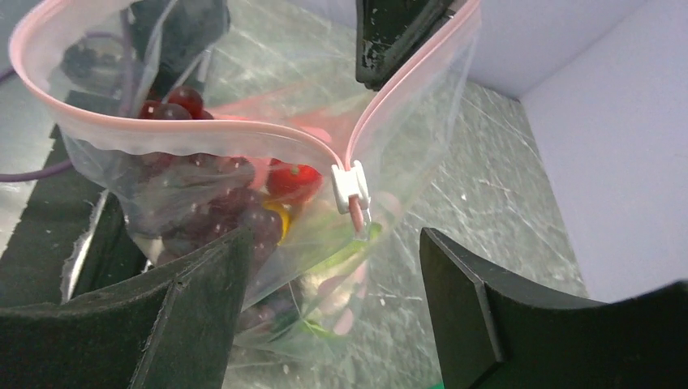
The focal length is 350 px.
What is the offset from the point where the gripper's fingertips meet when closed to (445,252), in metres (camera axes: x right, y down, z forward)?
(0.036, 0.000, -0.037)

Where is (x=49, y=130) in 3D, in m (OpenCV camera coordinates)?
(-0.303, -0.063, 0.351)

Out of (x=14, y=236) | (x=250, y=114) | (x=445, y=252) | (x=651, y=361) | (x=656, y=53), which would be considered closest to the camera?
(x=651, y=361)

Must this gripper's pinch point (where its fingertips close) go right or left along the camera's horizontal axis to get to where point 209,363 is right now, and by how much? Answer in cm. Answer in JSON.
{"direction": "left", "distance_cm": 3.6}

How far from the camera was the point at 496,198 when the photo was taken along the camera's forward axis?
64.6 cm

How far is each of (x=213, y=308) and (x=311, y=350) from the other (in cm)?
29.7

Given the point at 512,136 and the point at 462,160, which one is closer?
the point at 462,160

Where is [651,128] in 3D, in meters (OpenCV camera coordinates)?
(0.535, -0.115, 0.620)

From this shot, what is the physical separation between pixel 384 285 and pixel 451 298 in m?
0.36

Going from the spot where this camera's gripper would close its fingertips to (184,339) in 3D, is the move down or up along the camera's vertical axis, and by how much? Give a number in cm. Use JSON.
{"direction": "down", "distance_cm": 1.9}

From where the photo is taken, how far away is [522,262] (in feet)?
1.96

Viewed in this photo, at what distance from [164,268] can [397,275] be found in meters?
0.40

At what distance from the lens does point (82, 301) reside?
74 millimetres

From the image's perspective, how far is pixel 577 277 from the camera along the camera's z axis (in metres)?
0.65

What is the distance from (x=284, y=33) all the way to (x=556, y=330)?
619mm

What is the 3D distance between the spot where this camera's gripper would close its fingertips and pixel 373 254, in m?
0.32

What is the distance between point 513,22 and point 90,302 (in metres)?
0.82

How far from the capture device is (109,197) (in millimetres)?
348

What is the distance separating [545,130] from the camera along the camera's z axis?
80.6 cm

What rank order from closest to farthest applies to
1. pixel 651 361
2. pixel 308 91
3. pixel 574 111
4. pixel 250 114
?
pixel 651 361 < pixel 250 114 < pixel 308 91 < pixel 574 111

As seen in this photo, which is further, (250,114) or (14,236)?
(250,114)

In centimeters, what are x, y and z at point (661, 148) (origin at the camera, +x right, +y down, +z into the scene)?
(53.5, -7.6, 59.8)

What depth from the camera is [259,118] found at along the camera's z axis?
0.48 m

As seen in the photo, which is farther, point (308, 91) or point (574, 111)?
point (574, 111)

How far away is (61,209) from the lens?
1.063 ft

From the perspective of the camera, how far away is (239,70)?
0.51 metres
